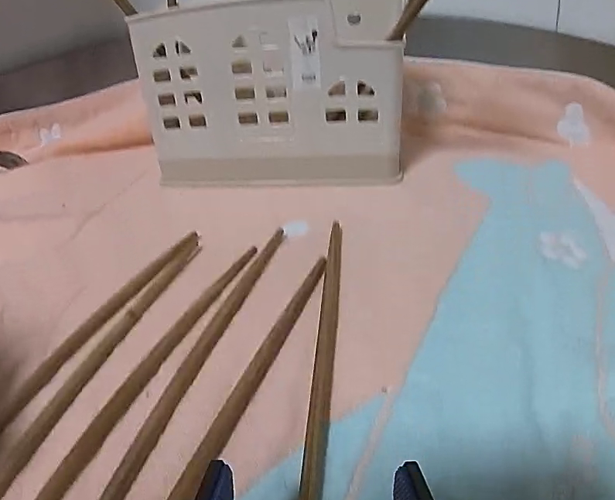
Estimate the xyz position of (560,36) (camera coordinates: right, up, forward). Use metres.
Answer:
(0.233, 0.216, 0.376)

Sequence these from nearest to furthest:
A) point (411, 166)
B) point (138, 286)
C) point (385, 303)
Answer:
point (385, 303) → point (138, 286) → point (411, 166)

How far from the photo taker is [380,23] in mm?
334

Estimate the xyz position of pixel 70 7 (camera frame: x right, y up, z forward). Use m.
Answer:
(-0.259, 0.290, 0.443)

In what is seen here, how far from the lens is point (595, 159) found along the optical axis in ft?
1.27

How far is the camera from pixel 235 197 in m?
0.34

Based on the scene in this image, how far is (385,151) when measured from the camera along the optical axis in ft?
1.11

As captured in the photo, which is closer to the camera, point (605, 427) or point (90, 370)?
point (605, 427)

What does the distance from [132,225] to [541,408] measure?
0.28 metres

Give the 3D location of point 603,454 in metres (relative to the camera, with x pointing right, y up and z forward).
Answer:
(0.119, -0.075, 0.150)

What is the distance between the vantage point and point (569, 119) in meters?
0.40

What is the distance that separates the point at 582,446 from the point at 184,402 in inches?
6.57

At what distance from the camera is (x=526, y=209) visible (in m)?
0.32

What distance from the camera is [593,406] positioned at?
170mm

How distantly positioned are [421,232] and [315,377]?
0.13 metres

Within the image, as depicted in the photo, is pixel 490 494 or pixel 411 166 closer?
pixel 490 494

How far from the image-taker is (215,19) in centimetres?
29.1

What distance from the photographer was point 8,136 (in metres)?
0.50

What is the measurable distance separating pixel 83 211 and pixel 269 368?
0.24 m

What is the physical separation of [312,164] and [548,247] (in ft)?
0.57

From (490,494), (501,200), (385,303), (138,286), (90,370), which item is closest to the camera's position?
(490,494)

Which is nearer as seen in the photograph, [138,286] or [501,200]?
[138,286]

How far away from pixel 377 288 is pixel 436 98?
25.4cm
